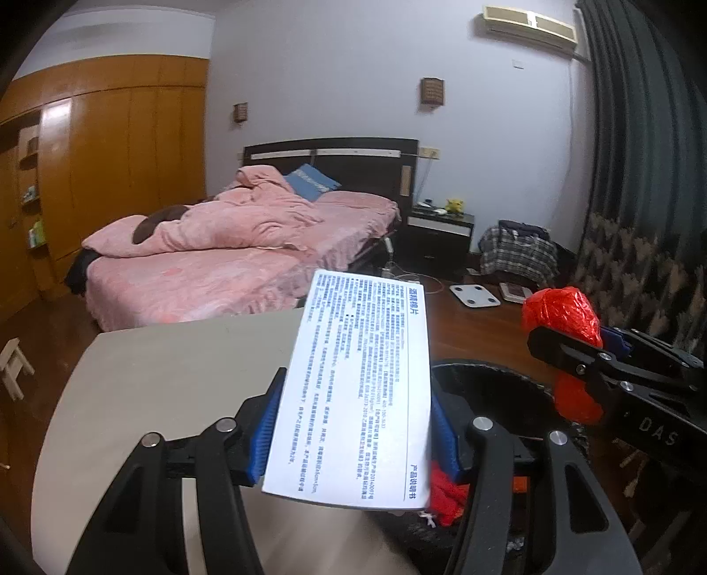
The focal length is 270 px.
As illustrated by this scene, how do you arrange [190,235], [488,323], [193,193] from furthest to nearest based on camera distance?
[193,193] → [488,323] → [190,235]

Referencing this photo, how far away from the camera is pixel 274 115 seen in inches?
89.02

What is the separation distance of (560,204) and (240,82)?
354.5cm

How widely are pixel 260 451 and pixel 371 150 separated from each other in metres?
2.38

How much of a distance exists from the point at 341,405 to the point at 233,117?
355.3cm

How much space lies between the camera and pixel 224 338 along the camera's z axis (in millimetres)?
489

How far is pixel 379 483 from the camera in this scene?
0.234 feet

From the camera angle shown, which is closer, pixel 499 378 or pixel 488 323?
pixel 499 378

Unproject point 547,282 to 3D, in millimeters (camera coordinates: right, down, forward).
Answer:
(1469, -146, 1675)

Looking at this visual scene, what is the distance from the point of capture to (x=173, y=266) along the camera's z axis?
0.90 metres

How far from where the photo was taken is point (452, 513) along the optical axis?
289 mm

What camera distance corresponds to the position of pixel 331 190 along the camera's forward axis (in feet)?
7.16

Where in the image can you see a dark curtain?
[641,177]

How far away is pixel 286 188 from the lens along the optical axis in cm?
165.0

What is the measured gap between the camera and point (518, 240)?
165.6 centimetres

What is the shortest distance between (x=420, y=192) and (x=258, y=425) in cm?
229.0

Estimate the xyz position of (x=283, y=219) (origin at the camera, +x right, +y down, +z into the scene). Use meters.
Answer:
(-0.320, -0.374, 1.171)

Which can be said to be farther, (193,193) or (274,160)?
(193,193)
